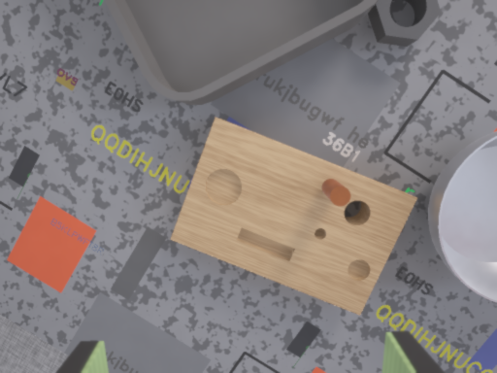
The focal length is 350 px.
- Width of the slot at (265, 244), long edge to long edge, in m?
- About 0.011 m.
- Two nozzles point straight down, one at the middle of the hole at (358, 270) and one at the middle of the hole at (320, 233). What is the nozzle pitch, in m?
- About 0.041 m.
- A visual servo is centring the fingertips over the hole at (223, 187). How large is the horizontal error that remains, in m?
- About 0.037 m.
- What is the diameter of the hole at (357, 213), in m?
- About 0.019 m.
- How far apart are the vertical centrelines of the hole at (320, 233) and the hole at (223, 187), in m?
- About 0.080 m.
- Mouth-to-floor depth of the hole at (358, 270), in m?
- About 0.005 m.
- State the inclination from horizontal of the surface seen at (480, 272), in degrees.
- About 57 degrees.
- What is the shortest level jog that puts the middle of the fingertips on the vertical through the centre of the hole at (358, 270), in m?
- About 0.083 m.
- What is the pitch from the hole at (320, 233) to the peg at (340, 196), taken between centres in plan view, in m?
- About 0.036 m.
